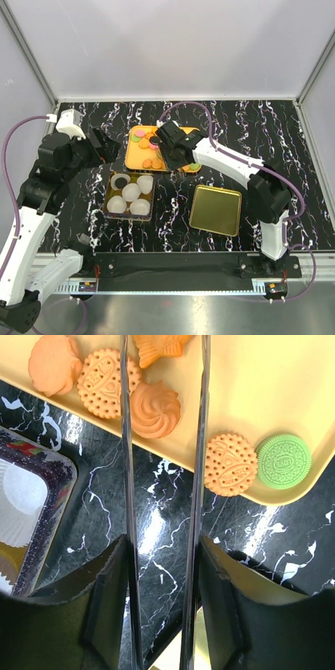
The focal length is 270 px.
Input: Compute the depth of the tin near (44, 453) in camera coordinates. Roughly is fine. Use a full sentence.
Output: Seen from the camera, the tin near (44, 453) lies at a depth of 207 millimetres.
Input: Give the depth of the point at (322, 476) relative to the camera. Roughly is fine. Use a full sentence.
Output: The distance between the lens and the point at (322, 476) is 232 millimetres.
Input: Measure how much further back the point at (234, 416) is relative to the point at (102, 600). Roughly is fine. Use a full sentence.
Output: Behind the point at (102, 600), at a greater camera distance, sits the point at (234, 416), by 138 millimetres.
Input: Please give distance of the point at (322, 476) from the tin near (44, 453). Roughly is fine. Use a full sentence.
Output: Going straight from the point at (322, 476) to the tin near (44, 453) covers 228 millimetres.
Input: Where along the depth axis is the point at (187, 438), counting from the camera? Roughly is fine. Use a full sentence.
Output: The point at (187, 438) lies at roughly 218 millimetres from the camera.
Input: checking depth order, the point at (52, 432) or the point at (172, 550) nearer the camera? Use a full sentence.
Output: Of the point at (52, 432) and the point at (172, 550), the lower depth value goes to the point at (52, 432).
